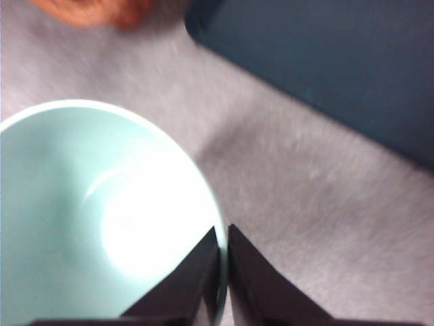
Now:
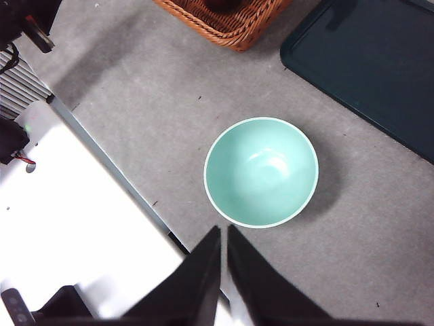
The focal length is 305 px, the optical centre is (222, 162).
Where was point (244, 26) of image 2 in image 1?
out of view
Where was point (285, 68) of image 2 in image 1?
[197, 49]
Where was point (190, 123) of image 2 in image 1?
hidden
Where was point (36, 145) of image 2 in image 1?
out of view
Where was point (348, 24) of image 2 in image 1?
out of view
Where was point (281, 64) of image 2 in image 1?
[191, 43]
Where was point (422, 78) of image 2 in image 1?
[403, 39]
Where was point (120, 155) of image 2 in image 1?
out of view
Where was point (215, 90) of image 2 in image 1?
[99, 92]
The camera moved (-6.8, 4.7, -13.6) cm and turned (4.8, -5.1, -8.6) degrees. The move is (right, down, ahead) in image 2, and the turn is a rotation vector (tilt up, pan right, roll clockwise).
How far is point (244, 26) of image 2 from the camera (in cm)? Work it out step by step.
Same point in image 1: out of view, so can't triangulate
Depth by eye ≈ 36.6 cm
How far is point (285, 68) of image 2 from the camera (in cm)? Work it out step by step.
Same point in image 1: (197, 49)
Lens distortion: small
With the camera's turn undone = (197, 49) rotated by (-4.8, 5.1, 8.6) degrees = (239, 77)
Disparity in x = 239 - 285 = -46 px
Pixels from centre = 239 - 222 = 17 px
Depth = (focal length × move right - pixels from centre × move ahead) / disparity = (305 × (-6.8) - 17 × (-13.6)) / (-46) = (-2074 - (-231.2)) / (-46) = -1842.8 / (-46) = 40.1 cm
